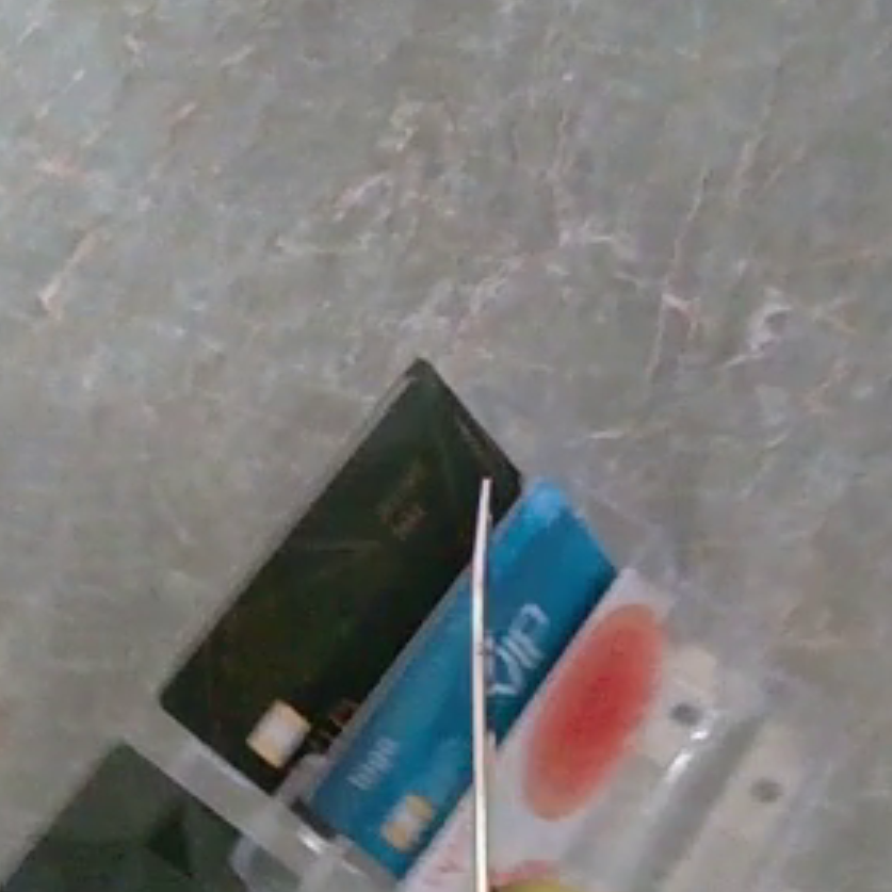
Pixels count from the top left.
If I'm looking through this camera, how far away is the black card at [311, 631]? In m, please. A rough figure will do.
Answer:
0.25 meters
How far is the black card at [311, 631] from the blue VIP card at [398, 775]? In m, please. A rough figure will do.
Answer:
0.03 meters
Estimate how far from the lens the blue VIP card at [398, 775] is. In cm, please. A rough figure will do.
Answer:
26 centimeters
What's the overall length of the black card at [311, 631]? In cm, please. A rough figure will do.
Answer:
9 centimeters
